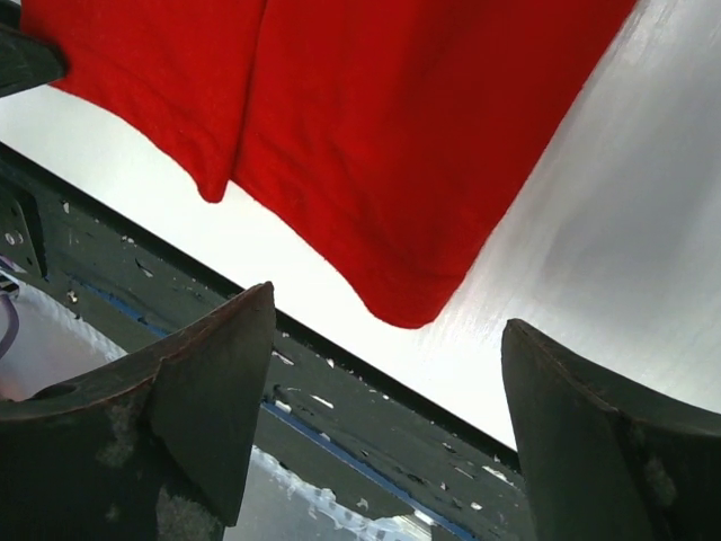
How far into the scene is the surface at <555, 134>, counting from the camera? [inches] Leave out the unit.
5.2
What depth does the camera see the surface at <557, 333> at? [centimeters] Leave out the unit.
16.0
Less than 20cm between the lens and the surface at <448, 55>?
Yes
